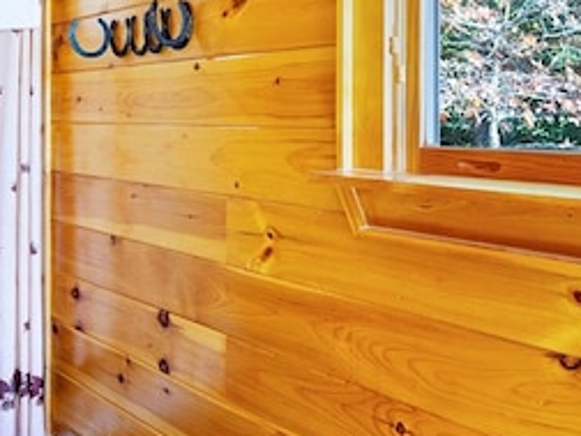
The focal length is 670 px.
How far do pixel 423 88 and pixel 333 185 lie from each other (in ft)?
0.86

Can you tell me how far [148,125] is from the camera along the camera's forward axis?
188 centimetres

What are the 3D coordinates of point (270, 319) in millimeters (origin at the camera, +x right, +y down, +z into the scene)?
(-36, 215, 1520)

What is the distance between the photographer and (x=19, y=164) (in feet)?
7.34

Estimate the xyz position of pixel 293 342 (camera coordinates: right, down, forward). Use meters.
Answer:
(0.01, 0.26, 1.47)

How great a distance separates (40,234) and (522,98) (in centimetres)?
178

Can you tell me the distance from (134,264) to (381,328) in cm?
94

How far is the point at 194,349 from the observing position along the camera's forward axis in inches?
69.7

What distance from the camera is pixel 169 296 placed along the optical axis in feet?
6.04

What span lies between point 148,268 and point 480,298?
3.55 feet

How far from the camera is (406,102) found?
47.6 inches

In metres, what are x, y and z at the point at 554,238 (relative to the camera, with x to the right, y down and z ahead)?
(0.39, 0.03, 0.96)

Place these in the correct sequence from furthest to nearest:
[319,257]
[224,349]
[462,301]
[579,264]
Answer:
[224,349] → [319,257] → [462,301] → [579,264]

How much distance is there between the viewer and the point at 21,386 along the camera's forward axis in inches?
92.4

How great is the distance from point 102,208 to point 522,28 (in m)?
1.47

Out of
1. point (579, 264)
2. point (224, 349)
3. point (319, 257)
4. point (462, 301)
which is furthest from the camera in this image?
point (224, 349)

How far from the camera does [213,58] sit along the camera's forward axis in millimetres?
1614

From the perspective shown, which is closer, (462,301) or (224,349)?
(462,301)

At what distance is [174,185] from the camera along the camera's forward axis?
179 centimetres

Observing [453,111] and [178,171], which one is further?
[178,171]

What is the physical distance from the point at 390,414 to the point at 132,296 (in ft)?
3.19

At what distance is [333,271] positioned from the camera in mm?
1350

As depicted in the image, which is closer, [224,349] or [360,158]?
[360,158]
